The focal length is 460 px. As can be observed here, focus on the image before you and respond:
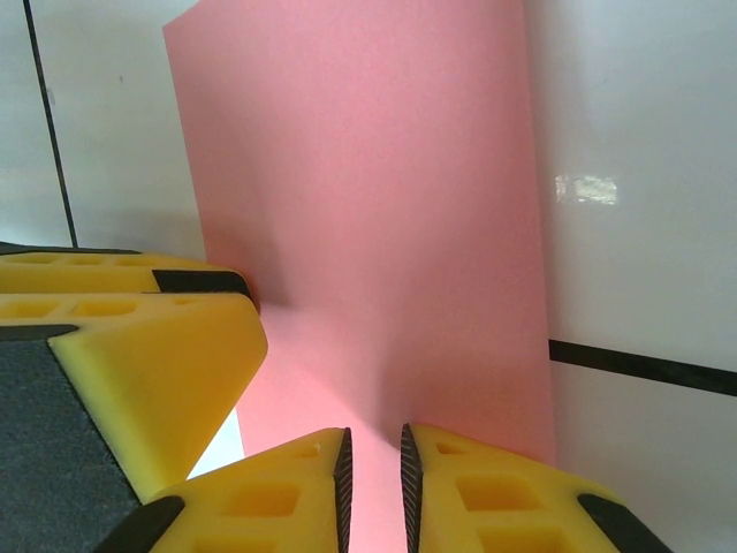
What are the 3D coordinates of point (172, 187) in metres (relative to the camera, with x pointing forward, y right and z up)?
(0.128, -0.055, 0.027)

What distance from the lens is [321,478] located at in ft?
0.23

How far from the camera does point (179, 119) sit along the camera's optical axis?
12.0cm

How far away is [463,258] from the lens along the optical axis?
0.274 feet

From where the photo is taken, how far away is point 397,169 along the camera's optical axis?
0.284 ft

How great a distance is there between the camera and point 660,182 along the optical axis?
0.07 m

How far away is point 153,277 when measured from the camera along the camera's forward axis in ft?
0.36

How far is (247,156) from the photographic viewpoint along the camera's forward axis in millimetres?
108

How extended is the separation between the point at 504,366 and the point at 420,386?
0.063ft

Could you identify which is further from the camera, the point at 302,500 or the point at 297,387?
the point at 297,387

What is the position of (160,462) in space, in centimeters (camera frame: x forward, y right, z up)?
(7.8, -3.6, -3.1)

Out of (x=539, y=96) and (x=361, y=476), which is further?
(x=361, y=476)

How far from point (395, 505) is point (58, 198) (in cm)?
15.6

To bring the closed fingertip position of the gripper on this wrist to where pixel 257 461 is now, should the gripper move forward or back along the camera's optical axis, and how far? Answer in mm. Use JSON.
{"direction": "back", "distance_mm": 18}

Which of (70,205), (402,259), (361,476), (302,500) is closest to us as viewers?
(302,500)

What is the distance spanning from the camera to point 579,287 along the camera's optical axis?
77mm

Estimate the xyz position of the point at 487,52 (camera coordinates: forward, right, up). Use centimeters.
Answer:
(7.3, 1.9, 3.7)

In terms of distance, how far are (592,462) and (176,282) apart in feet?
0.33

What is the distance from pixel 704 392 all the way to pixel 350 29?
87 millimetres

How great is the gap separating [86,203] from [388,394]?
0.12m

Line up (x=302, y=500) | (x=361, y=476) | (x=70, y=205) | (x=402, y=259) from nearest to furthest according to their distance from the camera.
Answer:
(x=302, y=500) → (x=402, y=259) → (x=361, y=476) → (x=70, y=205)

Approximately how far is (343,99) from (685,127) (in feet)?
0.19

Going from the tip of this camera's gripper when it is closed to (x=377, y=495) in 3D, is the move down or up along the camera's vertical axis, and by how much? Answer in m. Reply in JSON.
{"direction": "down", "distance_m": 0.019}

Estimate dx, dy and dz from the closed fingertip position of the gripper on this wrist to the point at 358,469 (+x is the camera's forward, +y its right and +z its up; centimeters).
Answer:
(2.2, -0.4, -1.3)

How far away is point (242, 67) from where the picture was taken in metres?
0.10

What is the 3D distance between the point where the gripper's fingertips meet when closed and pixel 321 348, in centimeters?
2.8
